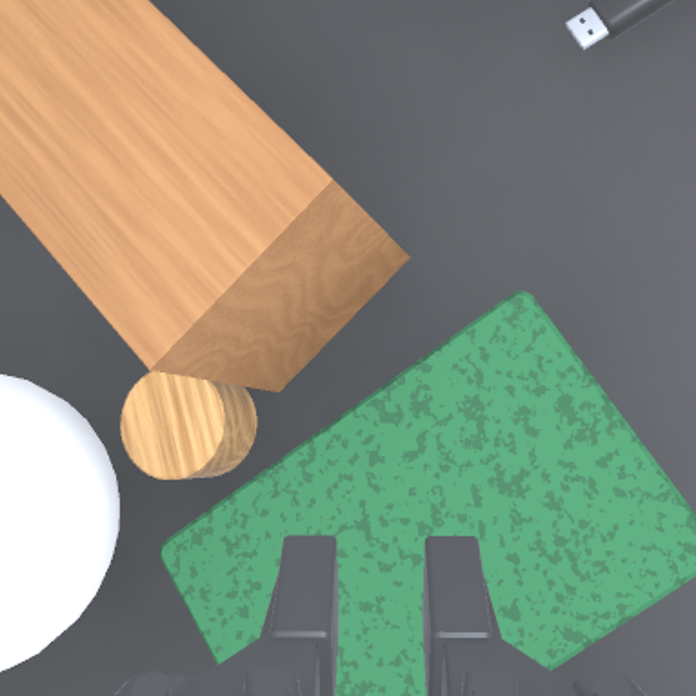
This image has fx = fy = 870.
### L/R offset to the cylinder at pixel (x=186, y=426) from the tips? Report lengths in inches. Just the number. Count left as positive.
+1.7

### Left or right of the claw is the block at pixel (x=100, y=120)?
left

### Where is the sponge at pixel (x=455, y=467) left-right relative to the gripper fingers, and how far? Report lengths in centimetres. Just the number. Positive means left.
-1.5

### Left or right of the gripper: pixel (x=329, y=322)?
left

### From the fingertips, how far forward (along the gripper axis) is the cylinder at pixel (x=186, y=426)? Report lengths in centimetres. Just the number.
6.0

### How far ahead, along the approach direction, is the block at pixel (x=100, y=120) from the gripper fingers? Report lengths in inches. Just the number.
2.3

